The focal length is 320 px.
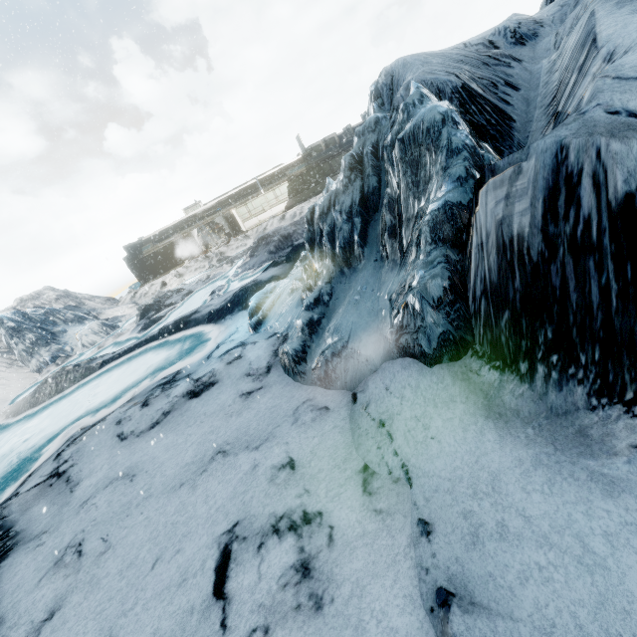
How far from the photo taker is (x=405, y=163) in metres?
5.23

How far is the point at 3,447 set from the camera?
47.2 feet

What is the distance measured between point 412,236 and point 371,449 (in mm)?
3360

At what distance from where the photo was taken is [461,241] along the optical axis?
14.4ft

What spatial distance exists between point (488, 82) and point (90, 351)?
2808 centimetres

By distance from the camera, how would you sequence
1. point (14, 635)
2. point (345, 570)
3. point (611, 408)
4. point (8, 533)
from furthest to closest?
1. point (8, 533)
2. point (14, 635)
3. point (345, 570)
4. point (611, 408)

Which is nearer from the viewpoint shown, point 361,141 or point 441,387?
point 441,387

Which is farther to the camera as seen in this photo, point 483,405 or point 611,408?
point 483,405

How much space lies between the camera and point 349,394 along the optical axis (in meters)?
6.25

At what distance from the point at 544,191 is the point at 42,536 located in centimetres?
1052

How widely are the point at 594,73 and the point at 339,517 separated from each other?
21.0 feet

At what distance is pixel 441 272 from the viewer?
4488mm

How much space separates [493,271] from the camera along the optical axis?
3666 millimetres

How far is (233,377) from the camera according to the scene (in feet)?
29.1

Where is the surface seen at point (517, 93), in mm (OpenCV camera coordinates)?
(3994, -4534, 6406)

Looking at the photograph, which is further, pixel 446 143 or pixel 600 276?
pixel 446 143

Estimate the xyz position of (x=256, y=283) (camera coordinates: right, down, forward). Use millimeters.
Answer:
(-3008, -1708, 15398)

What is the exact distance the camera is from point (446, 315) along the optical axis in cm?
458

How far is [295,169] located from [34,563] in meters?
38.0

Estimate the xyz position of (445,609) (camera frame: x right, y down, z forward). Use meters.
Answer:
(1.13, 2.58, 2.82)

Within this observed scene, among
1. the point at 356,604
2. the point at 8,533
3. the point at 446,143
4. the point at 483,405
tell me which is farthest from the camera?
the point at 8,533

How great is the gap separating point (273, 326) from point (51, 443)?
953 cm

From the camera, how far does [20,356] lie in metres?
24.8
